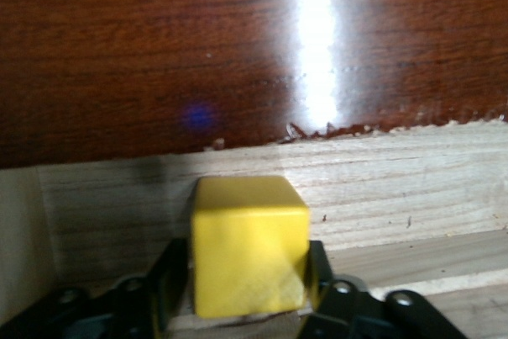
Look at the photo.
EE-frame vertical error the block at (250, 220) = up by 2.9 cm
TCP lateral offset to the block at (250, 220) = right by 0.2 cm
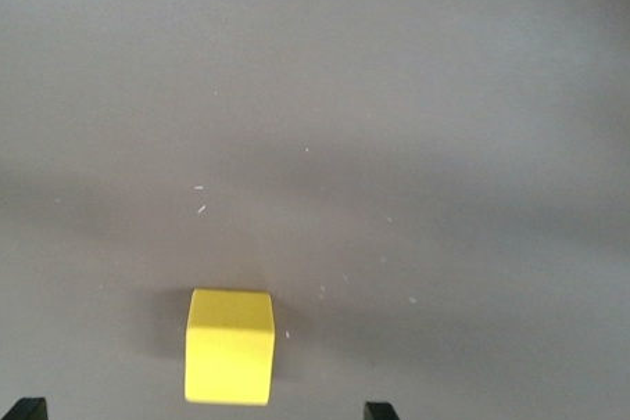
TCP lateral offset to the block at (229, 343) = right by 0.3 cm
